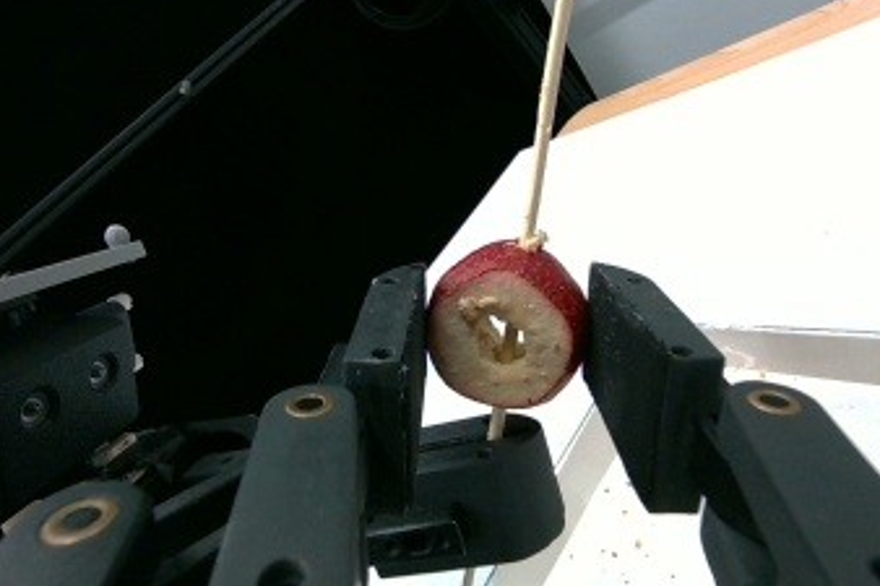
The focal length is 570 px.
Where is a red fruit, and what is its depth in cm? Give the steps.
Position in the image: (508, 285)
Edges: (499, 404), (514, 241)
Span in pixels = √((514 - 499)² + (404 - 241)²) = 164 px
Real span ≈ 2.6 cm
Distance = focal length × real span / span in pixels = 570 × 2.6 / 164 = 9.0 cm
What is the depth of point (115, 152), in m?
1.124
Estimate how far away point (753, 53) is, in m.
0.432
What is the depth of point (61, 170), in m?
1.090
